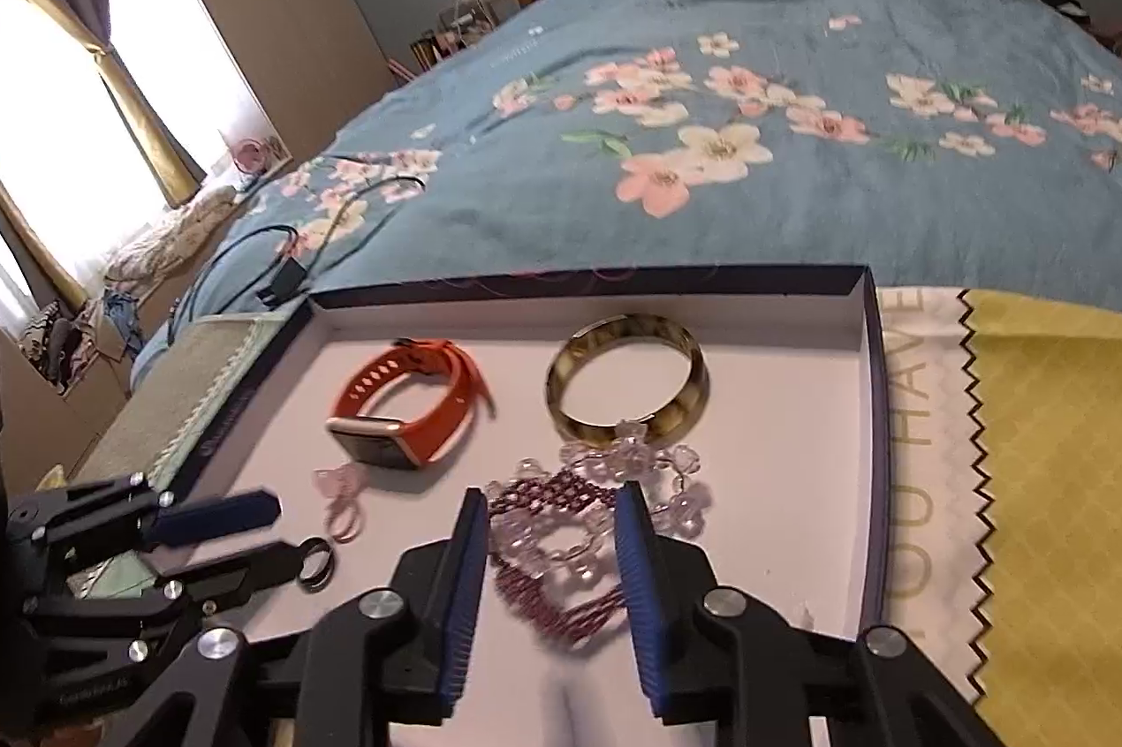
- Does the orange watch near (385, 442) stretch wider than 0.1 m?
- no
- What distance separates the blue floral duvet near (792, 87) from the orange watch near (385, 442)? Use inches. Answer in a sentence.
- The distance of the blue floral duvet near (792, 87) from the orange watch near (385, 442) is about 24.6 in.
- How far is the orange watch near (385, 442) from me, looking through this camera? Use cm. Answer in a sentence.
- The distance from the camera to the orange watch near (385, 442) is 20.8 cm.
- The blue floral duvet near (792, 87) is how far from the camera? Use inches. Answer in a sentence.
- Looking through the camera, the blue floral duvet near (792, 87) is about 21.7 in away.
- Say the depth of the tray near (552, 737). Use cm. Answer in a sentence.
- The tray near (552, 737) lies at roughly 13.0 cm from the camera.
